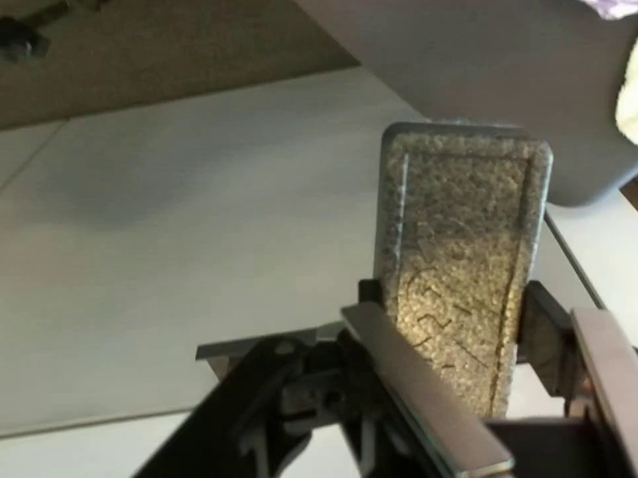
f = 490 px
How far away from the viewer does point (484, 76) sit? roughly 17.6 inches
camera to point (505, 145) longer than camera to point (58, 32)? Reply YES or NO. NO
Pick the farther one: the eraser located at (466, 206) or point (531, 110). point (531, 110)
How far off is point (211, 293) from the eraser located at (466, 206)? roughly 21.0 inches
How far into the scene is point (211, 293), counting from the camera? roughly 25.5 inches
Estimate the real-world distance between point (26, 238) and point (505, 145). roughly 35.7 inches
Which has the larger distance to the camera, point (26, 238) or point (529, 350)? point (26, 238)
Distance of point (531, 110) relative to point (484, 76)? roughly 2.5 inches
